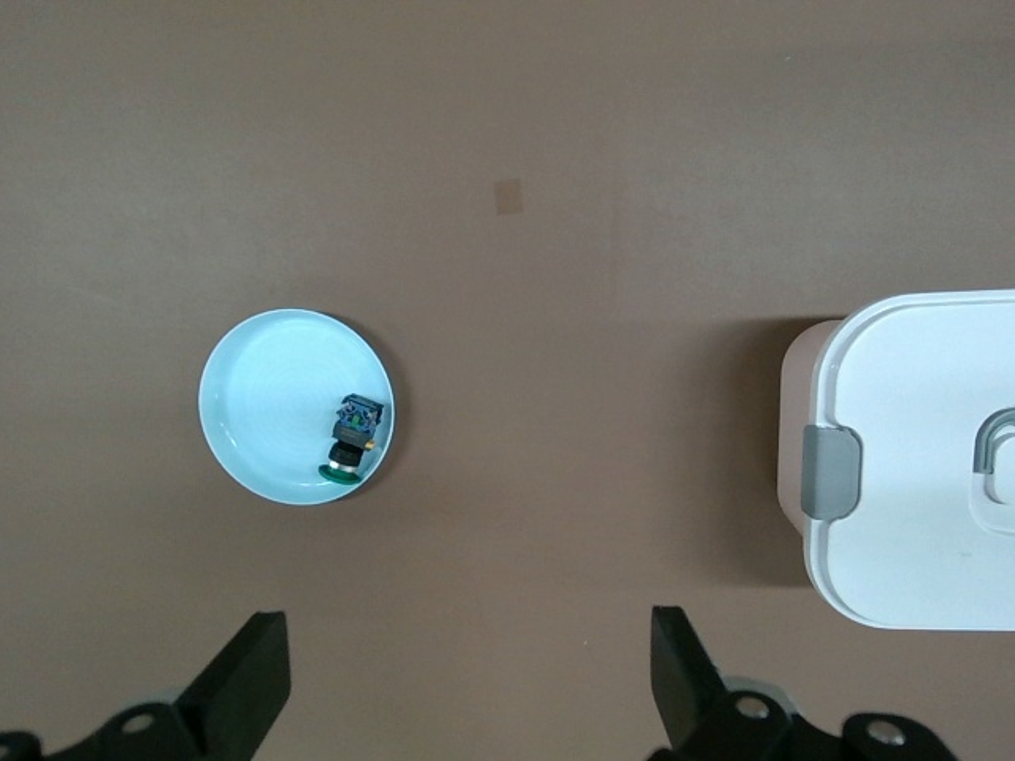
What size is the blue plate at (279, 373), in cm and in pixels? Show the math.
Physical size ≈ 18.7 cm
Edge pixels: (225, 336), (367, 478)
Size in the image = √((367 − 225)² + (478 − 336)²) = 201 px
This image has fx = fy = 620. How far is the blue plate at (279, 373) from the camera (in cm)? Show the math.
Depth = focal length × physical size ÷ size in the image = 620 × 18.7 ÷ 201 = 57.7 cm
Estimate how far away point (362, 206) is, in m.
0.558
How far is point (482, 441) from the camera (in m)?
0.584
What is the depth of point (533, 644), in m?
0.610
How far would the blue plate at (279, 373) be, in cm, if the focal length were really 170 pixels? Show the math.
Depth = focal length × physical size ÷ size in the image = 170 × 18.7 ÷ 201 = 15.8 cm
